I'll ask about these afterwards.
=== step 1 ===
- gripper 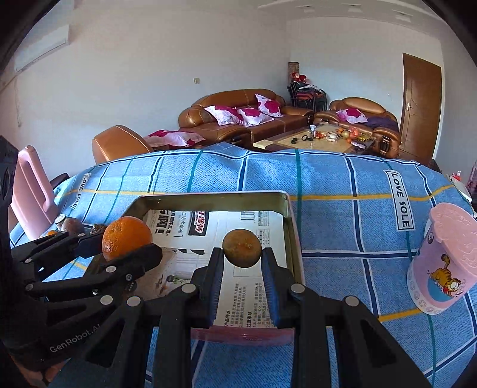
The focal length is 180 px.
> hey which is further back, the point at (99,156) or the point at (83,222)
The point at (99,156).
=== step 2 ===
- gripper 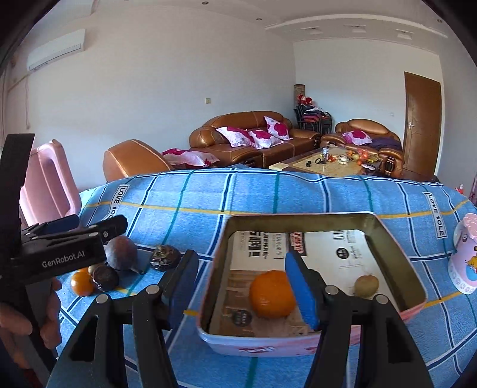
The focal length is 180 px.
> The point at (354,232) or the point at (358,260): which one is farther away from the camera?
The point at (354,232).
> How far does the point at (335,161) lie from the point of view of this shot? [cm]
153.8 cm.
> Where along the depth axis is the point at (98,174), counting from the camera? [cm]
168.1 cm.
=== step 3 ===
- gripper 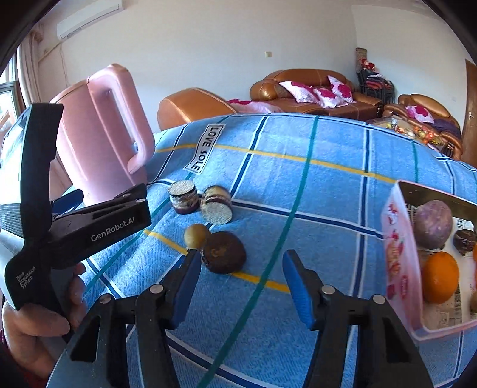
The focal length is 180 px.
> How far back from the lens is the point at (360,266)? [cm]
12.9 cm.
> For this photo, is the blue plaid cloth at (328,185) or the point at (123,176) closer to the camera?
The blue plaid cloth at (328,185).
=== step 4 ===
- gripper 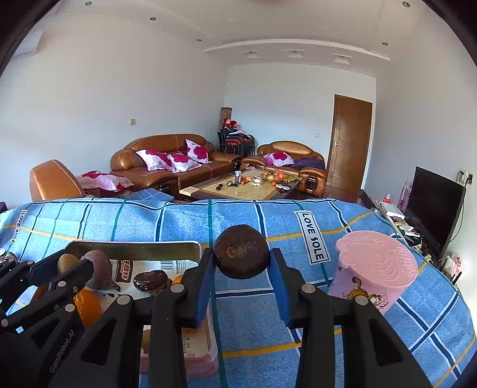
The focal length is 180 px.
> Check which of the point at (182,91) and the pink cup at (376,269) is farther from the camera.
The point at (182,91).
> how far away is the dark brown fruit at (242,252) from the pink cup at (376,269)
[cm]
13.3 cm.
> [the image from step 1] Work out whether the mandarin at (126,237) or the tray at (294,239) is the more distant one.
The tray.
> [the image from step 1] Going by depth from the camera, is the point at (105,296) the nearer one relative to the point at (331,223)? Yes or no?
Yes.
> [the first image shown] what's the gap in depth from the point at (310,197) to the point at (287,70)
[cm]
301.2 cm.
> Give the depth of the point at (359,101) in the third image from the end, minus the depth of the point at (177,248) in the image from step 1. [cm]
257.8 cm.
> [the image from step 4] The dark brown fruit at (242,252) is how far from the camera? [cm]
11.0 cm.
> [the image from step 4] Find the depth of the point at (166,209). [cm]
28.0 cm.
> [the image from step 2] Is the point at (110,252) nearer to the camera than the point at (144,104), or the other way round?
The point at (110,252).
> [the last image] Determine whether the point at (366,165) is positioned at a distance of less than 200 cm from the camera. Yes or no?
No.
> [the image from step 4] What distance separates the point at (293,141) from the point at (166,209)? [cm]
399.2 cm.
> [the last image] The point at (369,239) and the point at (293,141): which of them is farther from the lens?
The point at (293,141).
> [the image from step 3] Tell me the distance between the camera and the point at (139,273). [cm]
15.5 cm.
